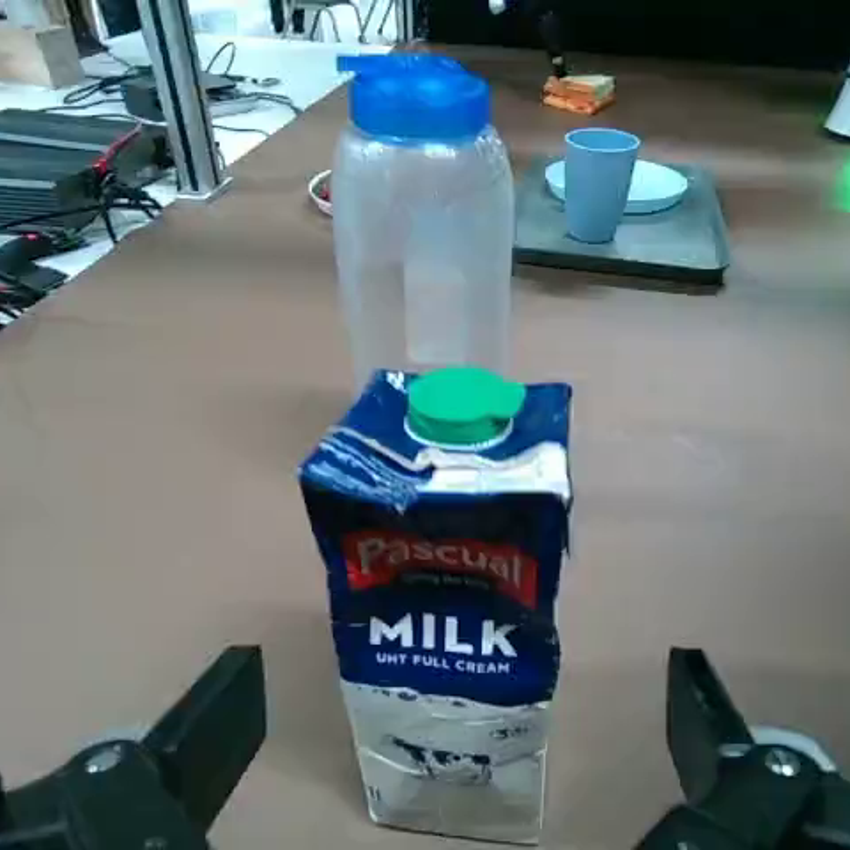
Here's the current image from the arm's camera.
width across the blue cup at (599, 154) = 3 in
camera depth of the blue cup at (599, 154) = 27 in
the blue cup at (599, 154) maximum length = 5 in
